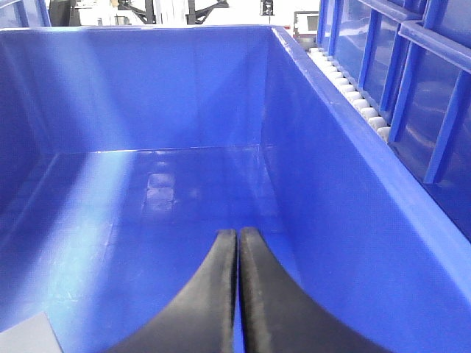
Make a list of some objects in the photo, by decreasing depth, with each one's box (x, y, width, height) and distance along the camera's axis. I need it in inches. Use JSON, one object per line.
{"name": "blue plastic crate", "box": [316, 0, 23, 52], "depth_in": 35.2}
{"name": "blue plastic bin", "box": [318, 0, 108, 122], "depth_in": 27.5}
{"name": "white roller conveyor", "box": [308, 48, 82, 94], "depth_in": 27.2}
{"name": "blue plastic crate", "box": [0, 0, 51, 28], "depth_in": 27.0}
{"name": "blue plastic bin", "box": [0, 26, 471, 327], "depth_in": 20.7}
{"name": "blue plastic crate", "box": [389, 1, 82, 238], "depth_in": 17.3}

